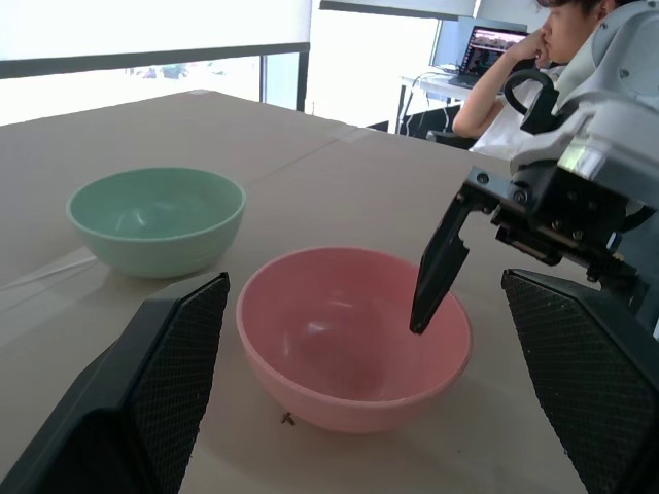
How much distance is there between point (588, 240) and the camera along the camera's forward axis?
170 mm

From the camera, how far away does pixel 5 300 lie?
0.302m

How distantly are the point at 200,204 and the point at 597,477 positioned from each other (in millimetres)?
370

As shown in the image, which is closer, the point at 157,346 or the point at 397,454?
the point at 157,346

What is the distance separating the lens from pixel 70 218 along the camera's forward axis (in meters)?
0.294

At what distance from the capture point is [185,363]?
75 mm

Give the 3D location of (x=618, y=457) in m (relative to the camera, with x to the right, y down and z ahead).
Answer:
(0.046, 0.033, 0.063)

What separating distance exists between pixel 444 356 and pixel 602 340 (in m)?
0.169

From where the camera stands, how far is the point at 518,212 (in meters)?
0.186

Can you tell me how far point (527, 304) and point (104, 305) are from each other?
0.306 metres

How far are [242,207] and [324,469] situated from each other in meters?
0.196

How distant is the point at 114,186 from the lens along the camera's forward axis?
1.193 ft

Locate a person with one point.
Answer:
(492,96)

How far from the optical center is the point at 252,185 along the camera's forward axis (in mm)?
512

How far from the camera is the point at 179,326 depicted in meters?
0.073

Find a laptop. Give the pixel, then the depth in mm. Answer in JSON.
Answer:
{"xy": [495, 46], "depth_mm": 1276}

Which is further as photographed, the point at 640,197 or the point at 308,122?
the point at 308,122

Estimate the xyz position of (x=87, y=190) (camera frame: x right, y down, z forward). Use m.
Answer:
(-0.205, -0.048, 0.340)

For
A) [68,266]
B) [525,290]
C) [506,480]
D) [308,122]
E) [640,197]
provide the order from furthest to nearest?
[308,122] → [68,266] → [506,480] → [640,197] → [525,290]
